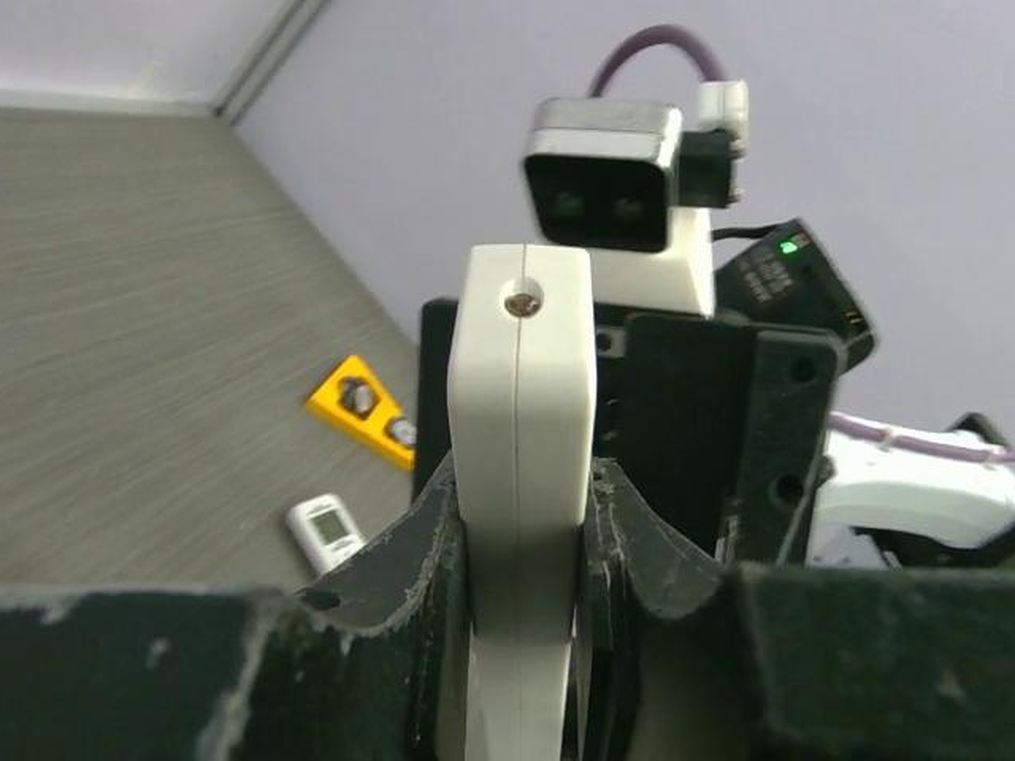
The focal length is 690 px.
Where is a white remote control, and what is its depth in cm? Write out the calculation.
Pixel: (321, 522)
Endpoints: (299, 546), (350, 516)
Apparent size = √((350 - 299)² + (546 - 516)²) = 59 px
Physical size ≈ 4.9 cm
Depth = focal length × physical size / apparent size = 690 × 4.9 / 59 = 57.3 cm
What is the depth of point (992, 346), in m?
0.727
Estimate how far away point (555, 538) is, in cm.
10.8
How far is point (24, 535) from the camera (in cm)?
40.6
